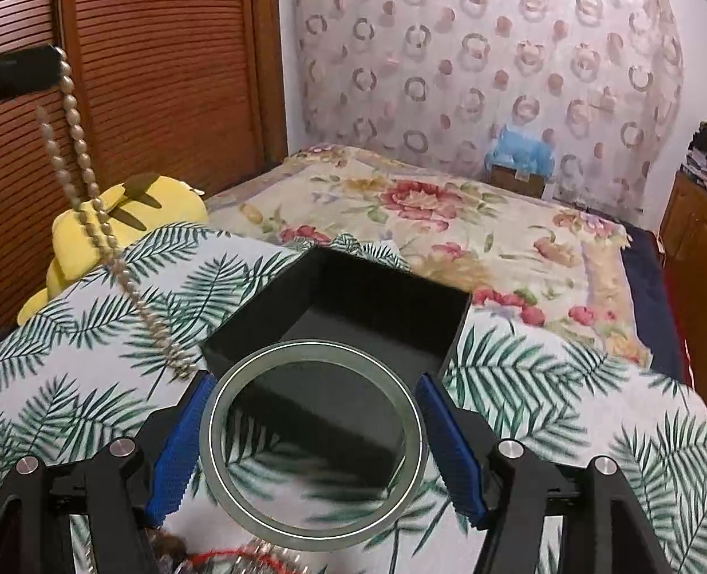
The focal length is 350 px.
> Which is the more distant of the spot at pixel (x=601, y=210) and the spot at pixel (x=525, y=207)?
the spot at pixel (x=601, y=210)
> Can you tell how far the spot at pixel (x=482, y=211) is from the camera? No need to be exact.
109 centimetres
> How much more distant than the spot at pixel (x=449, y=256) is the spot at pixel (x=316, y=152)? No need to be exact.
49 centimetres
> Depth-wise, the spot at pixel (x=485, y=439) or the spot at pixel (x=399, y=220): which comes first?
the spot at pixel (x=485, y=439)
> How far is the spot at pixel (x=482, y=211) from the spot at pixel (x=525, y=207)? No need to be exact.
20 centimetres
